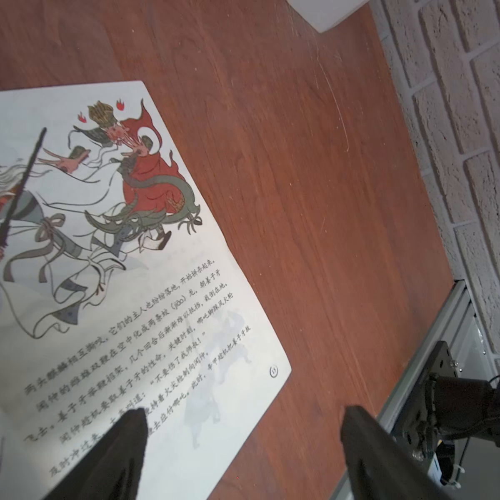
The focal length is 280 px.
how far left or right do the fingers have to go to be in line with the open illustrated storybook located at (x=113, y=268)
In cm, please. 8 centimetres to the left or so.
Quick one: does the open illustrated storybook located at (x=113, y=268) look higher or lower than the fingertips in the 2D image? In the 2D image, the open illustrated storybook located at (x=113, y=268) appears higher than the fingertips.
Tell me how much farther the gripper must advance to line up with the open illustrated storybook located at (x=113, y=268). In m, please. Something like 0.07 metres.
